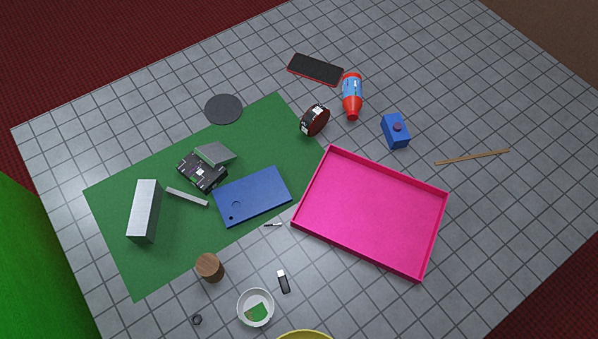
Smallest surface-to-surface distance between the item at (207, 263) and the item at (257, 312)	5.9 cm
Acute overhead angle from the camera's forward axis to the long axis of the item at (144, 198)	3°
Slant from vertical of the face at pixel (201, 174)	90°
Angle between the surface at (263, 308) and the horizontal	0°
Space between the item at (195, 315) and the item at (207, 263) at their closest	6.4 cm
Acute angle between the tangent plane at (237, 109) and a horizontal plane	0°
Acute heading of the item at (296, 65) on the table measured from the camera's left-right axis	23°
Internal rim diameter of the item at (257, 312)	7.2 cm
